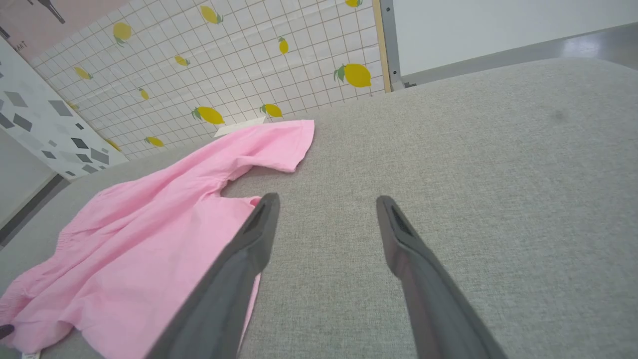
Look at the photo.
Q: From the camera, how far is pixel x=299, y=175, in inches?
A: 10.9
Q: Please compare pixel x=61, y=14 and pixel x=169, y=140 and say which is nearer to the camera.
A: pixel x=61, y=14
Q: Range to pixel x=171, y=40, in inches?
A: 30.7
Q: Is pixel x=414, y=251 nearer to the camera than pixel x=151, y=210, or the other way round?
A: pixel x=414, y=251
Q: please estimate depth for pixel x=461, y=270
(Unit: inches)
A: 6.3
